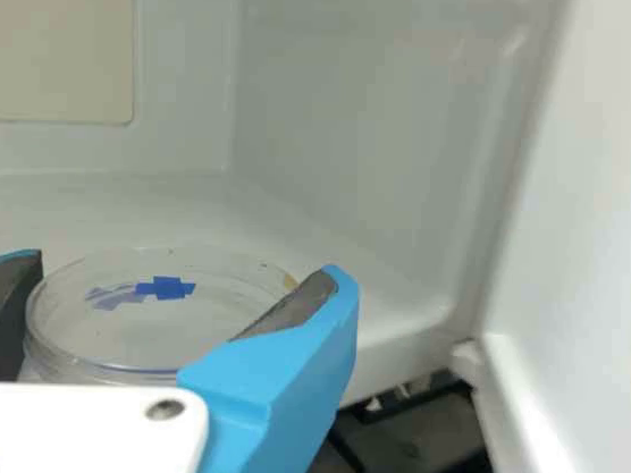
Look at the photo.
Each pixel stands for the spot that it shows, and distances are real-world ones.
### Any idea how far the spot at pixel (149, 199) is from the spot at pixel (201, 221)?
5.5 cm

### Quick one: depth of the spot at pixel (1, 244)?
27.6 cm

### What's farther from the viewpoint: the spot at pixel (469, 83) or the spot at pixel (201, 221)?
The spot at pixel (201, 221)

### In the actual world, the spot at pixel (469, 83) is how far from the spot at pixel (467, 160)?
3.7 cm

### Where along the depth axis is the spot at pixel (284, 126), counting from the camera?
38.4 cm

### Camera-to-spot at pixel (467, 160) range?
24.2 cm

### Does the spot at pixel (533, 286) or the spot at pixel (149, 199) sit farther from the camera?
The spot at pixel (149, 199)

